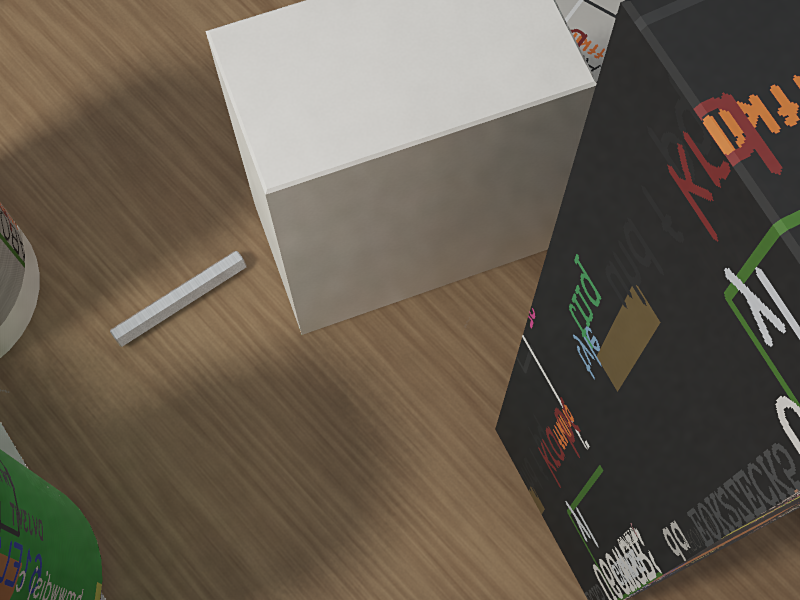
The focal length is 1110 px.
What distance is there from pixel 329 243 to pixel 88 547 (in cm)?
10.9

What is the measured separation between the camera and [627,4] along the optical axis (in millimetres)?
141

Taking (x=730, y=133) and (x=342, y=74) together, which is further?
(x=342, y=74)

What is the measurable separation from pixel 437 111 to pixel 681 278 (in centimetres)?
11.9

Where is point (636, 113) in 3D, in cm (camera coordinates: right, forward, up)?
(3.2, 15.2, 2.5)

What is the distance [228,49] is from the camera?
0.899 feet

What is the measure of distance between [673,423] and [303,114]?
0.12 metres

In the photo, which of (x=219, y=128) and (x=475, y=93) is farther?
(x=219, y=128)

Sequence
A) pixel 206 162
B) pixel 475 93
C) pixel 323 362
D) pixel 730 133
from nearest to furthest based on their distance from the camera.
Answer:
pixel 730 133 → pixel 475 93 → pixel 323 362 → pixel 206 162

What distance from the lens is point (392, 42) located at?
0.901ft

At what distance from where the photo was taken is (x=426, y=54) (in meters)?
0.27

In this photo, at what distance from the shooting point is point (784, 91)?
0.446 ft

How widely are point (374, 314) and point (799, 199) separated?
23.2cm

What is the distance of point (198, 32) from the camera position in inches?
15.53

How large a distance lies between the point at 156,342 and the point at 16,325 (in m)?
0.04

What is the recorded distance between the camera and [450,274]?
35.1cm

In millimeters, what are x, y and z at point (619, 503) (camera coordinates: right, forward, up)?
(48, 245, -45)

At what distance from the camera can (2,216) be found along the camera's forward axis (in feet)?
1.08

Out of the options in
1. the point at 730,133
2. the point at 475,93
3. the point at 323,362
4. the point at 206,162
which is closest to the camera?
the point at 730,133

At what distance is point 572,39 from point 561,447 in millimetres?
101

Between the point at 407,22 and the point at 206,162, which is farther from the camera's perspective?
the point at 206,162

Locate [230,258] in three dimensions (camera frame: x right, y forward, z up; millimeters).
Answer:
(-54, 356, 13)

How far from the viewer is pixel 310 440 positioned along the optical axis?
340 mm
